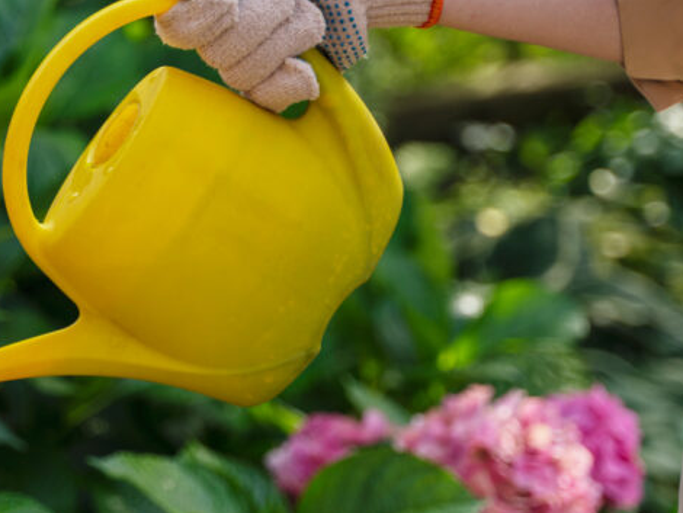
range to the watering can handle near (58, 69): 1.040m
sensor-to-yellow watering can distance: 1.057m
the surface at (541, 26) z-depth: 1.148m
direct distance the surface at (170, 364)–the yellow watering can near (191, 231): 0.095m
